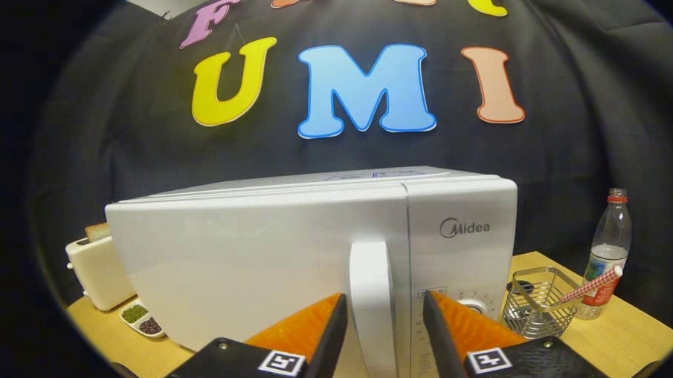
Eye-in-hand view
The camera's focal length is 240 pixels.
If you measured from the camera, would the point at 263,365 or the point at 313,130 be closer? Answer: Pretty sure it's the point at 263,365.
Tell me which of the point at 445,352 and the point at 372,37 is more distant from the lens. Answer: The point at 372,37.
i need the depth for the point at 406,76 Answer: Estimated at 54.4 cm.
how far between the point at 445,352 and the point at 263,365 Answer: About 7.1 cm apart.
